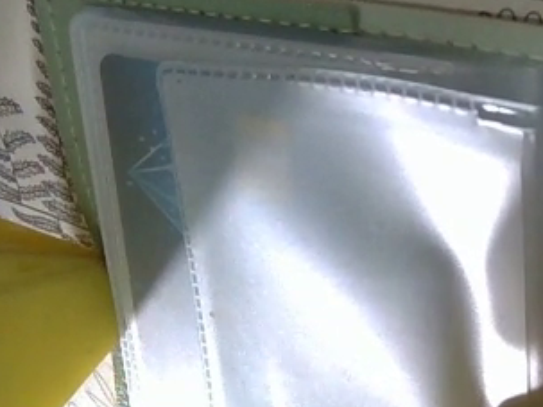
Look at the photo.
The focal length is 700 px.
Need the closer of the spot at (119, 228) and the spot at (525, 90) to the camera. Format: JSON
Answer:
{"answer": "spot at (525, 90)"}
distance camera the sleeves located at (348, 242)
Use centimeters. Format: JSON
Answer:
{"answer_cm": 9.6}
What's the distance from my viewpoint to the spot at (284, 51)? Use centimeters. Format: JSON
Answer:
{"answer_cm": 9.2}
